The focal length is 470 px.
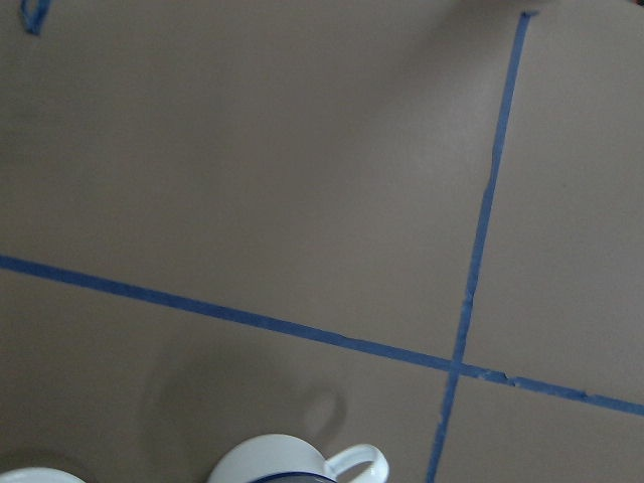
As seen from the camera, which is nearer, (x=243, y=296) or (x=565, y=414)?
(x=243, y=296)

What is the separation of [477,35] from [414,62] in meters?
0.070

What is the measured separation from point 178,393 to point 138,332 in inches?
2.16

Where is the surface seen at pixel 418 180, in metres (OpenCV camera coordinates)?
(0.082, -0.054, 0.399)

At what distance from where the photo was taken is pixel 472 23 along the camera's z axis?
42.6 centimetres

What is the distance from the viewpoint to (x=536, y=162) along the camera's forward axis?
1.386 feet

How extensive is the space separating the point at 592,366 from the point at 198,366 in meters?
0.341

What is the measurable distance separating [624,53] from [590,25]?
1.72 inches

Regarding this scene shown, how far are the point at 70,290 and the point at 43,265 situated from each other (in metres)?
0.026

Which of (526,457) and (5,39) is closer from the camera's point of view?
(5,39)

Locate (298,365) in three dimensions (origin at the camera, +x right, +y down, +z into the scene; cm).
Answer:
(-1.9, 9.6, 36.7)

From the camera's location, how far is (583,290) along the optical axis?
0.421 meters

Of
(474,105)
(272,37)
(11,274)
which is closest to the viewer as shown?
(11,274)

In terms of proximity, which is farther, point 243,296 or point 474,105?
point 474,105

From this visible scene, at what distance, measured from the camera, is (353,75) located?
0.397m

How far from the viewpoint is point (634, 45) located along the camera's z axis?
0.455 m

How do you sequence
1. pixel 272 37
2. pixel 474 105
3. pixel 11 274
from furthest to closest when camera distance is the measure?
pixel 474 105 > pixel 272 37 > pixel 11 274

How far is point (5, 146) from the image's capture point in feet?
1.113

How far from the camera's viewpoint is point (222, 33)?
37.8 centimetres

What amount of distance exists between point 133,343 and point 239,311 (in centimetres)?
8.1

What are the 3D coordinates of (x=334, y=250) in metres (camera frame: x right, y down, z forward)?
(0.010, 0.005, 0.380)

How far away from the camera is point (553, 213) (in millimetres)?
422

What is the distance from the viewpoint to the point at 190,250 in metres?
0.359
